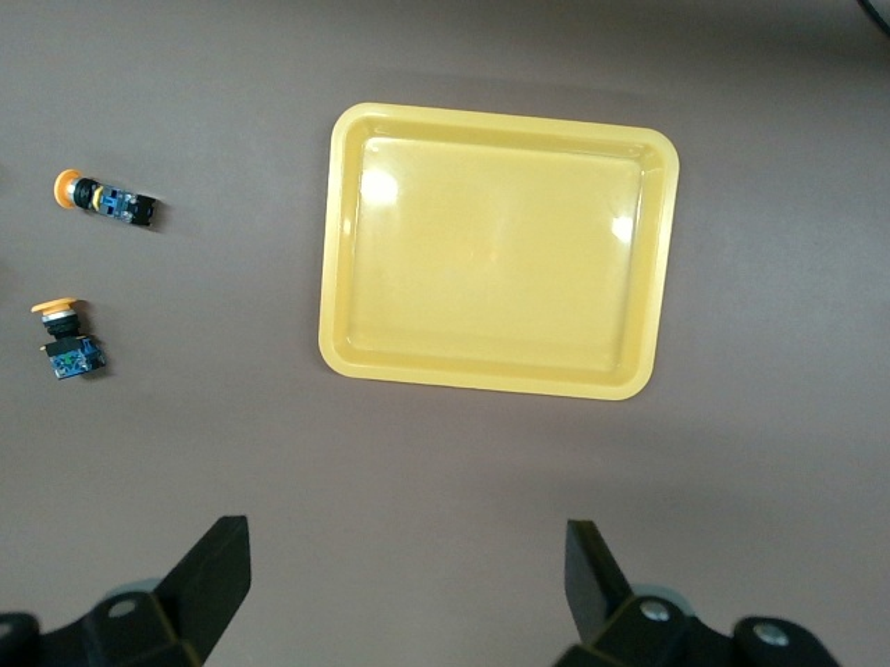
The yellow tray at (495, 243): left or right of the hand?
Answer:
right
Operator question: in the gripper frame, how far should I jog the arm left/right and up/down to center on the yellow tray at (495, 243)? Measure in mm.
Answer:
right by 63, then up by 108
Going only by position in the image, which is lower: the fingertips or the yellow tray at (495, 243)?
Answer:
the fingertips
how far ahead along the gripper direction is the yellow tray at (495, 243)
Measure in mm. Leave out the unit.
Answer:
400
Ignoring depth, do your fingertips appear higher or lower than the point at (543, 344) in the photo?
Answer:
lower
